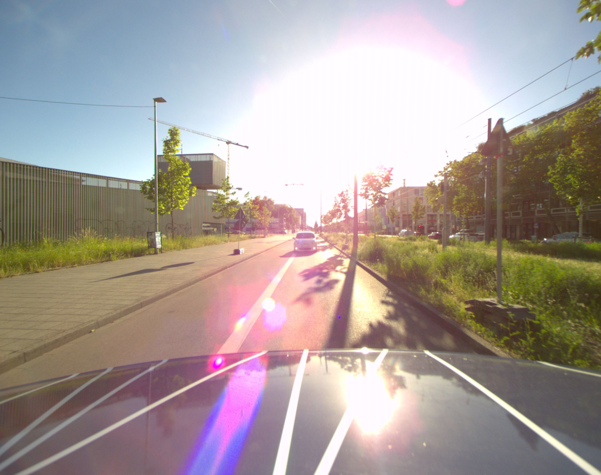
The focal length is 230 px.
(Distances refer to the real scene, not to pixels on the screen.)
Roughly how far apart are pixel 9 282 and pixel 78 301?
3.96 m

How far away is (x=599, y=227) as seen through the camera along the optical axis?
36.1 metres

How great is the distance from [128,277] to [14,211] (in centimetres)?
1278

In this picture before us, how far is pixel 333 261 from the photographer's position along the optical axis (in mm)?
12333

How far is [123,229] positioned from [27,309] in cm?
1943

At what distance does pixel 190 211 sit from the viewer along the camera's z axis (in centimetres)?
3116

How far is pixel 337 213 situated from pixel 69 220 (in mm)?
26311

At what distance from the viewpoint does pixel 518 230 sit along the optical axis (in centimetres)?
4400

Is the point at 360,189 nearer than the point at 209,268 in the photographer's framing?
No

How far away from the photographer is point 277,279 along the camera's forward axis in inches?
322

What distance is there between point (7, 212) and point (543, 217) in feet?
203

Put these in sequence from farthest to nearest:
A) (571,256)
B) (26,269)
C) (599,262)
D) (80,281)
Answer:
(571,256), (599,262), (26,269), (80,281)

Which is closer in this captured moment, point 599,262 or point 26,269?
point 26,269

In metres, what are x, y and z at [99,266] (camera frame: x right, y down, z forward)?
(-8.45, 1.20, 10.15)

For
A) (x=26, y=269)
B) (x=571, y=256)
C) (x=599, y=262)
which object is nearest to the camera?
(x=26, y=269)

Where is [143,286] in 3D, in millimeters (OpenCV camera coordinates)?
(-4504, 1421, 6920)

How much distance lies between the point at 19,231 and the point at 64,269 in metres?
9.72

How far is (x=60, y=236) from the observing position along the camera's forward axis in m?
16.5

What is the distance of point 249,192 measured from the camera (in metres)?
40.7

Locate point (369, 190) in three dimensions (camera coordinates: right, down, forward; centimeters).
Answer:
(372, -252, 1247)

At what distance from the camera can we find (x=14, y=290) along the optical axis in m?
6.37

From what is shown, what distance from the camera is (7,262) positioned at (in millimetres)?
8359

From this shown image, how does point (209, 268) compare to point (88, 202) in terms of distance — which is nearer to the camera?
point (209, 268)
